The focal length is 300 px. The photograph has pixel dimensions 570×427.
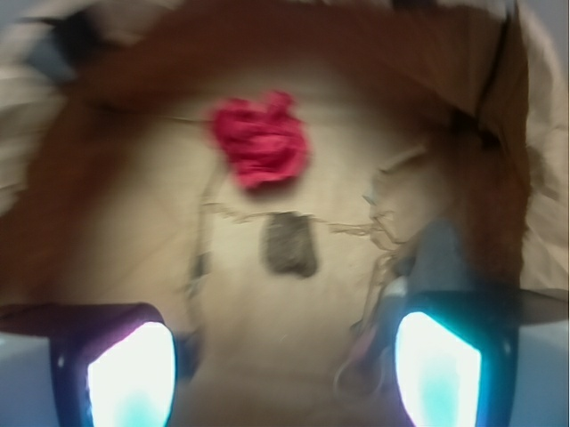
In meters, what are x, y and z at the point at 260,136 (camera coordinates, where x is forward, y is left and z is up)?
(0.161, 0.006, 0.045)

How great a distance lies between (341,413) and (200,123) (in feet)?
0.669

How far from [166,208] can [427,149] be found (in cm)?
17.7

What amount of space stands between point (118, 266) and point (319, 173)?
14.4 centimetres

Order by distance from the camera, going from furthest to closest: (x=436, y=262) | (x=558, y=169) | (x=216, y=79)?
(x=216, y=79) → (x=436, y=262) → (x=558, y=169)

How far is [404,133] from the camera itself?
19.2 centimetres

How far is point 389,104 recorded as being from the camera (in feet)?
0.637

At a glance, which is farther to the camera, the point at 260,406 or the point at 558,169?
the point at 260,406

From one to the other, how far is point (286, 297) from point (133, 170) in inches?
5.28

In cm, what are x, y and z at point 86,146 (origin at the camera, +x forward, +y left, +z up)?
(19.6, 12.7, 4.9)

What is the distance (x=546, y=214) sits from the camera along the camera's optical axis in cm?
8.4

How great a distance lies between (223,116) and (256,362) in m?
0.144

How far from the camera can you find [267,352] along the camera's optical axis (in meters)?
0.174

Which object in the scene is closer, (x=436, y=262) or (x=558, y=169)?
(x=558, y=169)

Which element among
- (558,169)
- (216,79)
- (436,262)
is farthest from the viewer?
(216,79)

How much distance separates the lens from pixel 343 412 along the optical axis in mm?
164

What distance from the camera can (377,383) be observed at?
0.548ft

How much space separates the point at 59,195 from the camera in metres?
0.188

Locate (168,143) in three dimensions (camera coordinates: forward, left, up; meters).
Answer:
(0.202, 0.071, 0.051)

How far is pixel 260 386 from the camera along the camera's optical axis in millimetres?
171

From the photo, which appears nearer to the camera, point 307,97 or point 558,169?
point 558,169

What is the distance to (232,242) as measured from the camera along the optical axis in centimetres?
18.7
